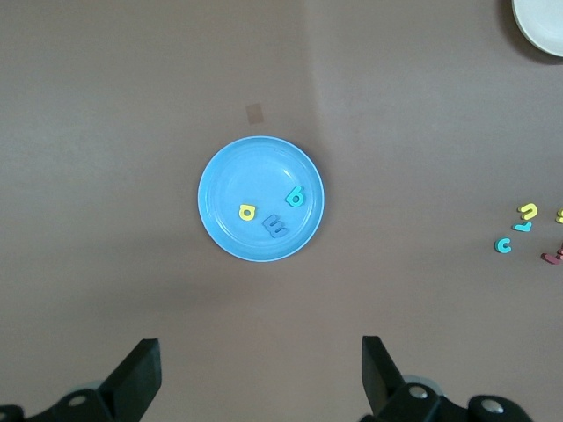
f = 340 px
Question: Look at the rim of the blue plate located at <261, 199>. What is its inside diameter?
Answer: 18.6 centimeters

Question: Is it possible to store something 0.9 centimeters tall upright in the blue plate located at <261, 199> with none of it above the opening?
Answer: yes

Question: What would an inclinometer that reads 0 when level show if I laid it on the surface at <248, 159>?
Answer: 11°

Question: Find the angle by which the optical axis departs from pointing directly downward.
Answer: 7°

